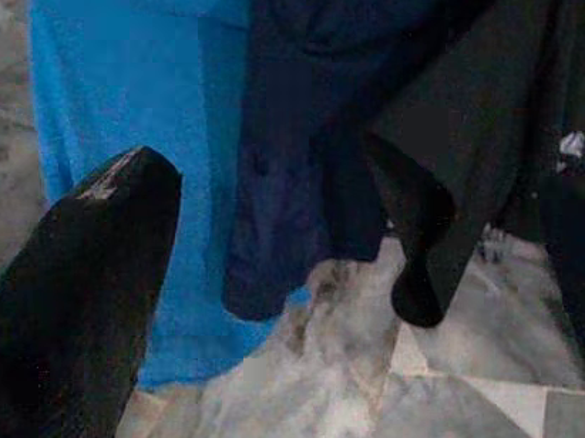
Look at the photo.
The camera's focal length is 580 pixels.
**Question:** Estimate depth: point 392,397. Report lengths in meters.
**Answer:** 0.910 m

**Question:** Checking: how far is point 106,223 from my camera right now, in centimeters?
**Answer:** 7.6 cm

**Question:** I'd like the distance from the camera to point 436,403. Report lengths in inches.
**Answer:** 35.8 in

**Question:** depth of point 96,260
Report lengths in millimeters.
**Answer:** 72 mm

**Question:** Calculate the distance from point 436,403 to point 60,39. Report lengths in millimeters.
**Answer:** 749 mm

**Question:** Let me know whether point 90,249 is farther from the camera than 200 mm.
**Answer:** No

